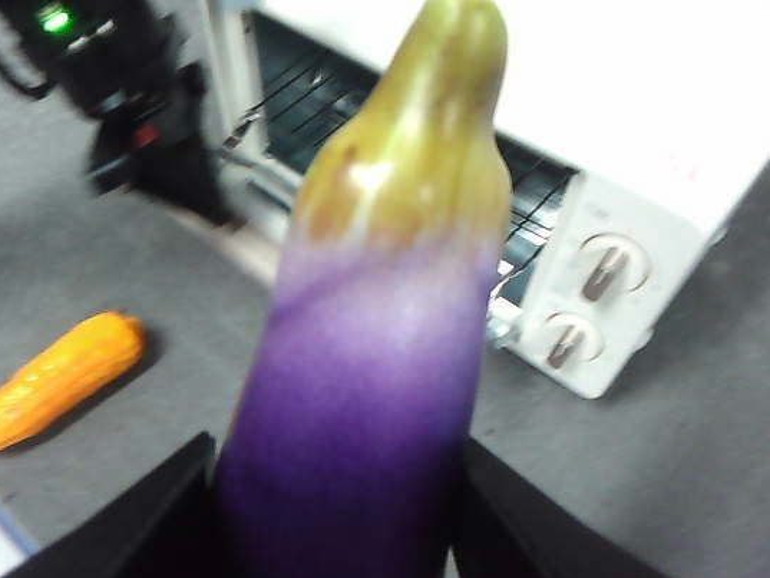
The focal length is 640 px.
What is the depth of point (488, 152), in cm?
9.9
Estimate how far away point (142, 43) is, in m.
0.373
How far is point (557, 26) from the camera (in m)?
0.394
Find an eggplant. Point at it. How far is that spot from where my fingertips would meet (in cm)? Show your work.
Where the fingertips would meet: at (330, 450), depth ~ 12.3 cm
Eggplant: at (337, 468), depth ~ 8.9 cm
Ahead = object depth - fingertip depth = 8.9 - 12.3 = -3.4 cm
Right of the fingertips ~ 0.1 cm
Down from the fingertips ~ -0.6 cm
Distance = sqrt(ahead**2 + right**2 + down**2) = sqrt((-3.4)**2 + 0.1**2 + (-0.6)**2) = 3.5 cm
